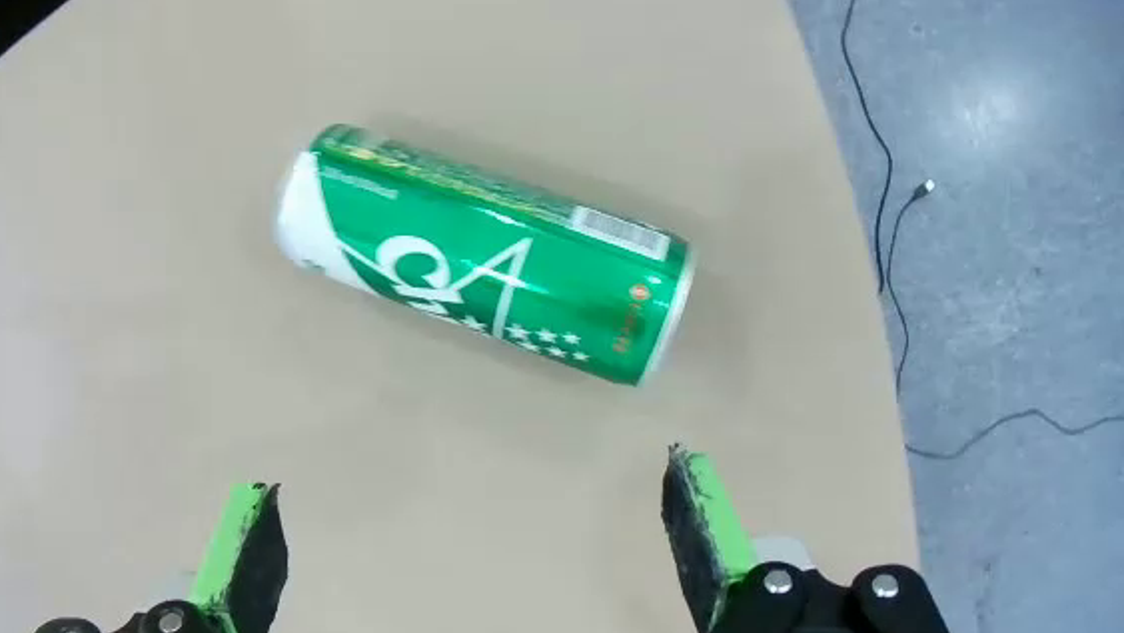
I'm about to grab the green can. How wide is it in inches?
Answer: 1.9 inches
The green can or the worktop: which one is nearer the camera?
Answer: the green can
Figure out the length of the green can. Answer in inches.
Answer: 5.1 inches
